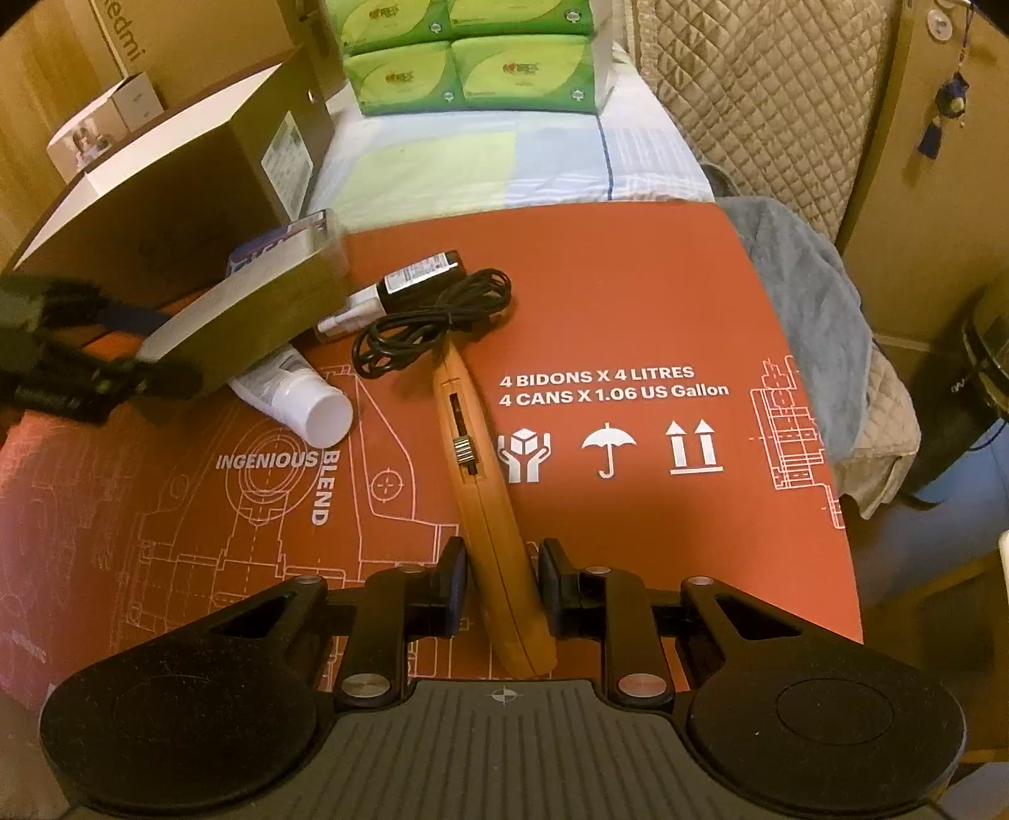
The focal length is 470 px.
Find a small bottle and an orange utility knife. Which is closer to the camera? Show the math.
Small bottle: at (415, 286), depth ≈ 22.9 cm
Orange utility knife: at (523, 644), depth ≈ 12.4 cm
Depths: 12.4 < 22.9
Closer: orange utility knife
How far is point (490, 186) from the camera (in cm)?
30.8
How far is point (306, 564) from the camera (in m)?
0.19
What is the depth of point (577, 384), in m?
0.21
